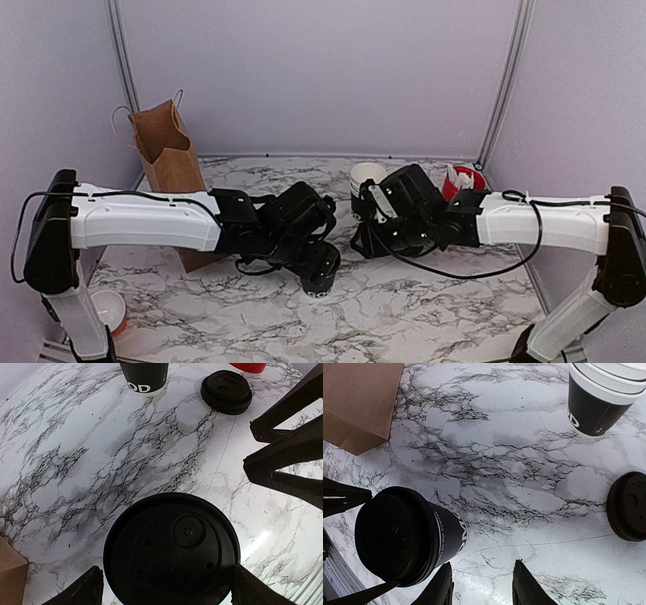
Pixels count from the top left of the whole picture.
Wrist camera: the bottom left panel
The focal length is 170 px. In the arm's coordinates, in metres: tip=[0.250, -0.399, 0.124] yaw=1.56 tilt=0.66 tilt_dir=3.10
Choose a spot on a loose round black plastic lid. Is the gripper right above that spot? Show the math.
Loose round black plastic lid: at (226, 392)
Spot straight below the gripper: (165, 576)
Offset right in the picture ≈ 0.102 m
Offset up in the picture ≈ 0.228 m
Picture right, in the arm's axes = (cos(yaw), sin(yaw)) = (cos(1.56), sin(1.56)) = (0.011, 1.000)
Picture up, in the arm's axes = (-sin(yaw), cos(yaw)) = (-1.000, 0.011)
Move = offset right * picture right + offset up * picture up = 0.102 * (0.011, 1.000) + 0.228 * (-1.000, 0.011) = (-0.227, 0.105) m
Goal = tip + move = (0.250, -0.399) + (-0.227, 0.105) = (0.023, -0.294) m
Length of the move = sqrt((-0.227)^2 + 0.105^2) = 0.250 m
Lined up (within 0.02 m)? 0.250 >= 0.02, so no
